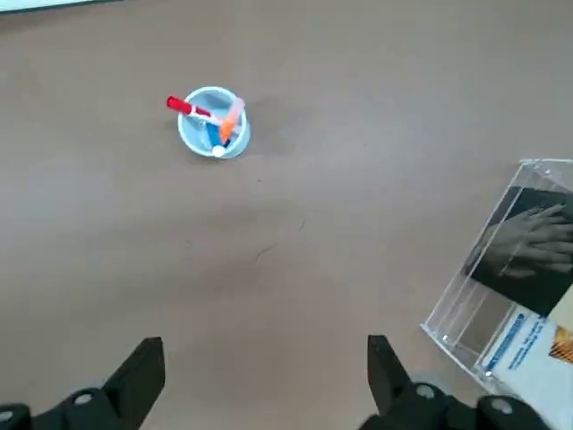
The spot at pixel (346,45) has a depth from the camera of 0.538 meters.
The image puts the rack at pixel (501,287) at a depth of 0.487 meters.
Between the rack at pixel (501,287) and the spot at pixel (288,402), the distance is 0.390 meters.
